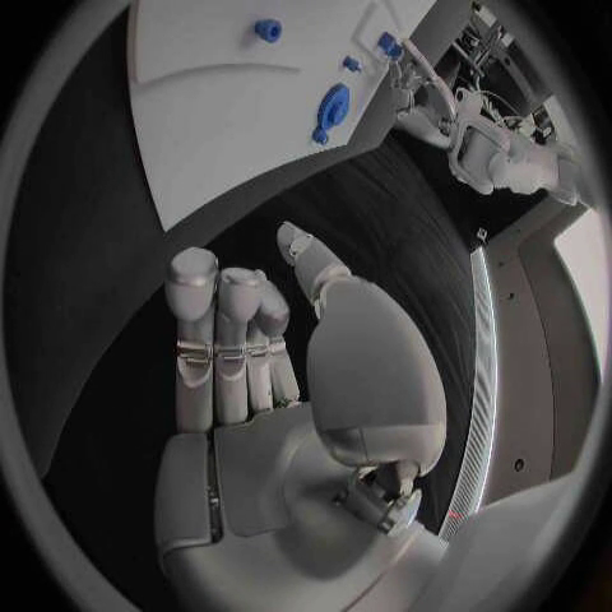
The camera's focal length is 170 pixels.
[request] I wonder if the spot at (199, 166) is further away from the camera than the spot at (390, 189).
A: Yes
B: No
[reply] B
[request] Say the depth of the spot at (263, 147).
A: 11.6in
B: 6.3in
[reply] B
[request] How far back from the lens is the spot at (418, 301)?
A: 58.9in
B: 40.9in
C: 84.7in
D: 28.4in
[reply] B
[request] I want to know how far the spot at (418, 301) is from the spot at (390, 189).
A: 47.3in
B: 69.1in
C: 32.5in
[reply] C
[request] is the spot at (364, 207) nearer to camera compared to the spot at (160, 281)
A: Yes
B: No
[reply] B
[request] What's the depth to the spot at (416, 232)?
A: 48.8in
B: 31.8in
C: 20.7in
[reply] A
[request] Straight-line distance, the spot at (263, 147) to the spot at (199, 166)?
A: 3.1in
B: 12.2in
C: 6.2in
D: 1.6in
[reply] A
